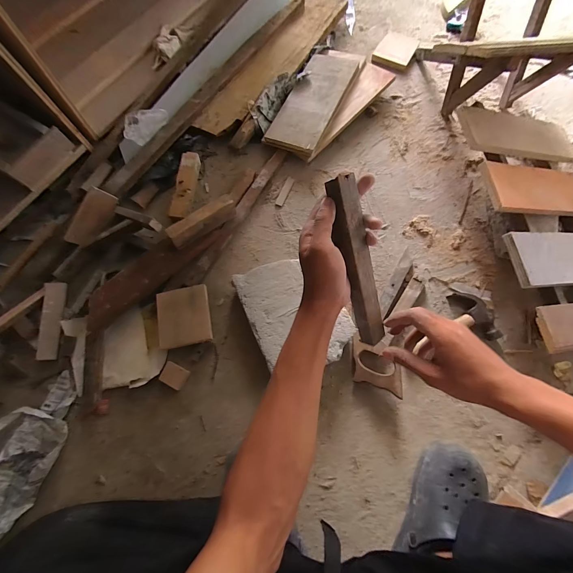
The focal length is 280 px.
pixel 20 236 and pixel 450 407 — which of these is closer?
pixel 450 407

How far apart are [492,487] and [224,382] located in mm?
569

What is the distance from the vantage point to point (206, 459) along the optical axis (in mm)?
564

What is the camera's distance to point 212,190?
0.77 meters

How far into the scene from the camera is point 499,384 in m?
0.27

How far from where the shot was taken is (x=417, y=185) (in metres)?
0.75

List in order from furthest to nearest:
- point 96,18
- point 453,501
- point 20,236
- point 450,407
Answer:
point 96,18, point 20,236, point 450,407, point 453,501

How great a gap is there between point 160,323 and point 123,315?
0.08m

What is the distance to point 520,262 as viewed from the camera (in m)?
0.53

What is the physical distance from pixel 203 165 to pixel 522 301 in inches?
34.55

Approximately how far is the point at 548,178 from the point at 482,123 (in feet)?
0.68

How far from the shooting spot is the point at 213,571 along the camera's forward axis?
223 mm

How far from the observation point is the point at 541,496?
53.3 cm

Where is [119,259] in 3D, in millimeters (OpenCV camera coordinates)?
(-407, -67, 680)

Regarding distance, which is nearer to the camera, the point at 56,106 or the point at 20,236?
the point at 56,106

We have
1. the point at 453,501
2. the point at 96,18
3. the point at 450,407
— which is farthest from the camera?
the point at 96,18

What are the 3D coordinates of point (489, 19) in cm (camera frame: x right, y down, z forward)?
(68.0, -89.6, 93.7)

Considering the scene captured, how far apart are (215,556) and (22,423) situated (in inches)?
22.15

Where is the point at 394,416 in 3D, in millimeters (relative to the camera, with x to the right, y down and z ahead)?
(226, 272, 586)

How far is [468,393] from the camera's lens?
0.29m

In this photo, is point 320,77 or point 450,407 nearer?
point 450,407

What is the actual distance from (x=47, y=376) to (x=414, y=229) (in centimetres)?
91.7

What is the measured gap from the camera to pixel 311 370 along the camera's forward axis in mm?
300
